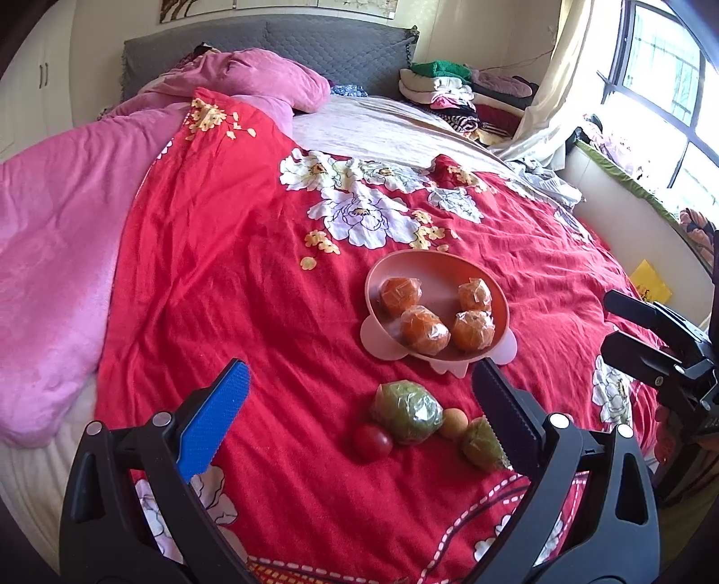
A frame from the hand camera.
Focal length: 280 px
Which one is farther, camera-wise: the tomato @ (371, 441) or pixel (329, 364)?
Pixel (329, 364)

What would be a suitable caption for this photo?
A gripper extends over a bed on which a bowl and several round items rest.

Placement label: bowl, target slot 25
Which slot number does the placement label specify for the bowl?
Slot 25

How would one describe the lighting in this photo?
Bright daylight enters from the right, leaving the view outside overexposed.

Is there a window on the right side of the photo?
Yes, there is.

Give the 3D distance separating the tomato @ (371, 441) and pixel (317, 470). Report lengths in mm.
42 mm

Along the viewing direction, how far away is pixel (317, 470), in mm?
152 mm

